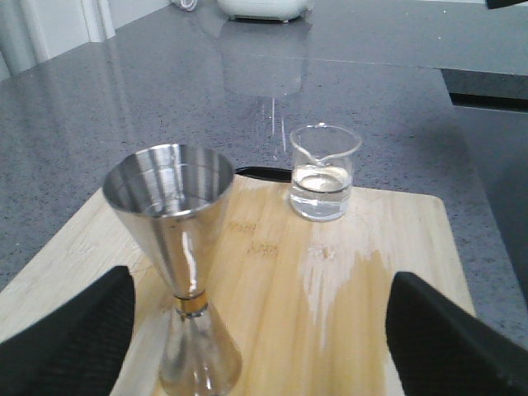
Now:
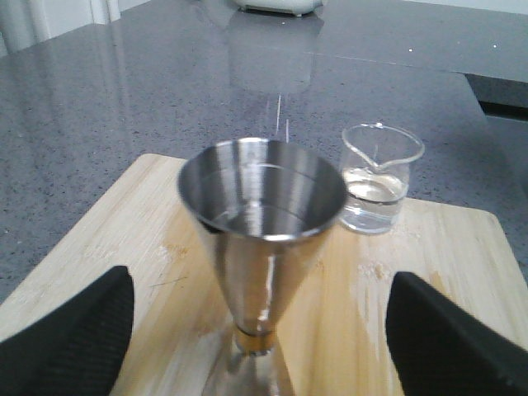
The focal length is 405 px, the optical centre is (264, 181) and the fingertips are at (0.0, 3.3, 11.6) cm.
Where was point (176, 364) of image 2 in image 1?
[142, 334]
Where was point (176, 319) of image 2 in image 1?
[144, 299]
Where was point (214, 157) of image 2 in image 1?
[136, 163]
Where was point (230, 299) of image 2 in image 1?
[160, 270]
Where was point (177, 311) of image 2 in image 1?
[146, 293]
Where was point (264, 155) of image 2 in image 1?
[177, 157]
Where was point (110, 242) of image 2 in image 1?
[92, 239]
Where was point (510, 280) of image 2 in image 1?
[444, 254]
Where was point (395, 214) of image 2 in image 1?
[343, 201]
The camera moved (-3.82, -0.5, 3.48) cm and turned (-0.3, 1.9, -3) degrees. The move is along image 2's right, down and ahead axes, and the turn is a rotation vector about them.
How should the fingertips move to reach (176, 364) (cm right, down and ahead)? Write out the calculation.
Match in image 1: (142, 334)
Lens distortion: small
Without the rotation = (142, 334) rotated by (0.3, -1.9, 3) degrees = (120, 326)
Shift in x = 120 − 176 = -56 px
Pixels from centre = 120 − 264 = -144 px
Depth = (focal length × move right − pixels from centre × move ahead) ÷ shift = (405 × (-3.82) − (-144) × 3.48) ÷ (-56) = (-1547.1 − (-501.12)) ÷ (-56) = -1045.98 ÷ (-56) = 18.7 cm
Right of the camera = (x − centre x) × depth ÷ focal length = (176 − 264) × 18.7 ÷ 405 = -4.1 cm
Down from the camera = (y − centre y) × depth ÷ focal length = (364 − 181) × 18.7 ÷ 405 = 8.4 cm
From the fingertips = (right, down, depth) − fingertips = (-4.1, 8.4, 18.7) − (0.0, 3.3, 11.6) = (-4.1, 5.1, 7.1) cm
Between the fingers? no
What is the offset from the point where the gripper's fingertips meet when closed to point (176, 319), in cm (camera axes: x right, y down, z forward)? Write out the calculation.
Match in image 1: (144, 299)
Lens distortion: small
Without the rotation = (144, 299) rotated by (0.3, -1.9, 3) degrees = (123, 291)
Shift in x = 123 − 176 = -53 px
Pixels from centre = 123 − 264 = -141 px
Depth = (focal length × move right − pixels from centre × move ahead) ÷ shift = (405 × (-3.82) − (-141) × 3.48) ÷ (-53) = (-1547.1 − (-490.68)) ÷ (-53) = -1056.42 ÷ (-53) = 19.9 cm
Right of the camera = (x − centre x) × depth ÷ focal length = (176 − 264) × 19.9 ÷ 405 = -4.3 cm
Down from the camera = (y − centre y) × depth ÷ focal length = (319 − 181) × 19.9 ÷ 405 = 6.8 cm
From the fingertips = (right, down, depth) − fingertips = (-4.3, 6.8, 19.9) − (0.0, 3.3, 11.6) = (-4.3, 3.5, 8.3) cm
Between the fingers? no
